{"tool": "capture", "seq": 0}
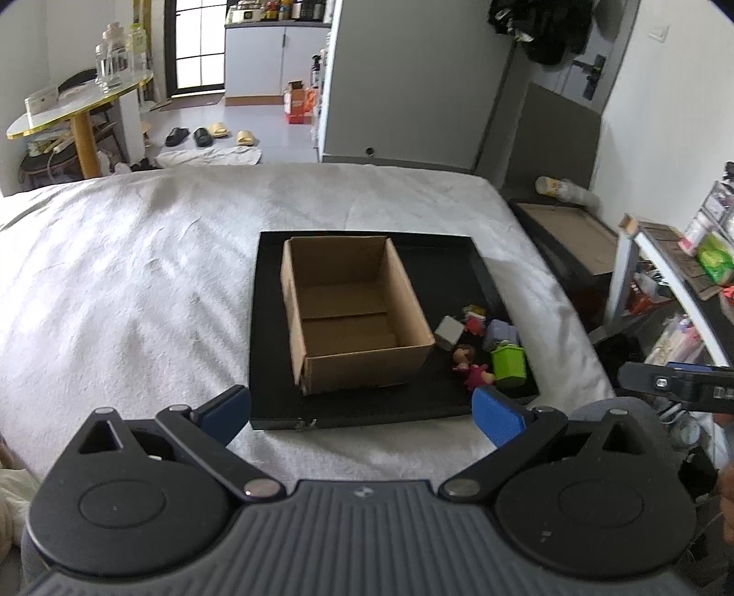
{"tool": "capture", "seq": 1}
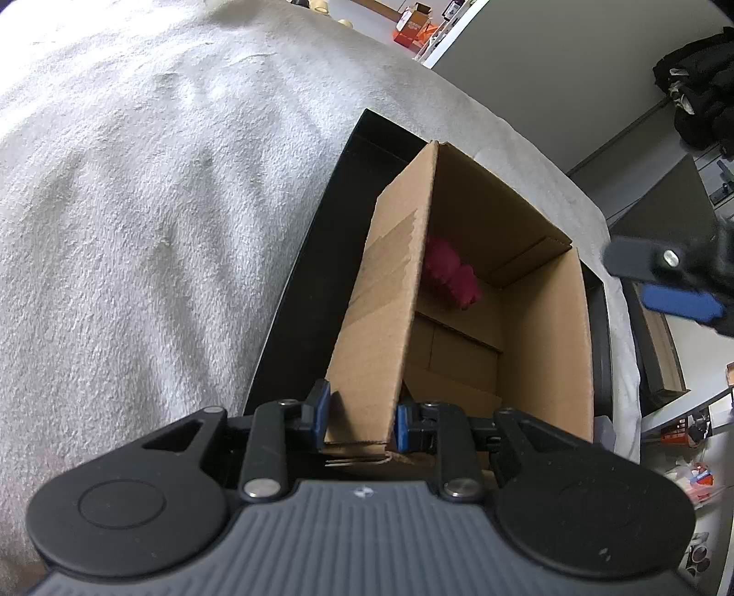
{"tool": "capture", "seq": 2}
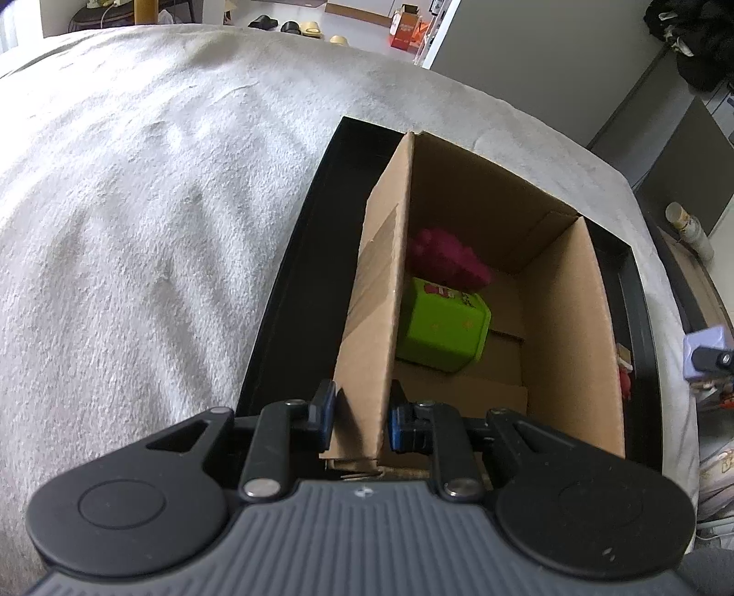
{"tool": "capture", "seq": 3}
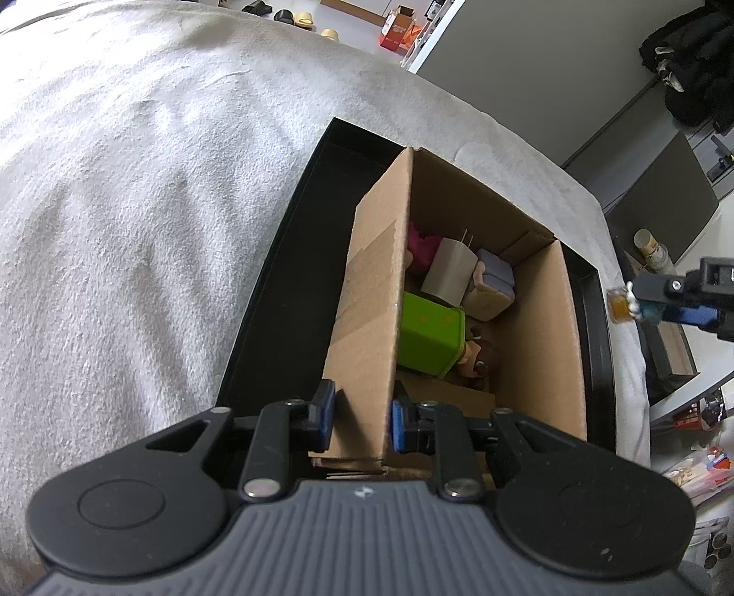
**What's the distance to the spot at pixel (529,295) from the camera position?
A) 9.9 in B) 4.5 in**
A

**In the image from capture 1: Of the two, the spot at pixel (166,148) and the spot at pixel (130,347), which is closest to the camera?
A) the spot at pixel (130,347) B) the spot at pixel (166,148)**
A

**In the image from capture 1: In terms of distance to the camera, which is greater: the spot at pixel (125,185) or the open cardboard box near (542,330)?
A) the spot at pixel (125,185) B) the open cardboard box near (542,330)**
B

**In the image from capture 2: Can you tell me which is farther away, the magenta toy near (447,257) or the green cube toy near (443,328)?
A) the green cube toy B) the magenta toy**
B

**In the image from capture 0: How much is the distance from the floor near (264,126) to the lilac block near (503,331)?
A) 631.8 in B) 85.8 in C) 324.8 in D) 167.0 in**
B

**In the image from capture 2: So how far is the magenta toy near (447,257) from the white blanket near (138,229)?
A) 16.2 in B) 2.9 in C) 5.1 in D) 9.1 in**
D

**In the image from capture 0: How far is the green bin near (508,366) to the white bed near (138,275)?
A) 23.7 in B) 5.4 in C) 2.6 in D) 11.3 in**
A

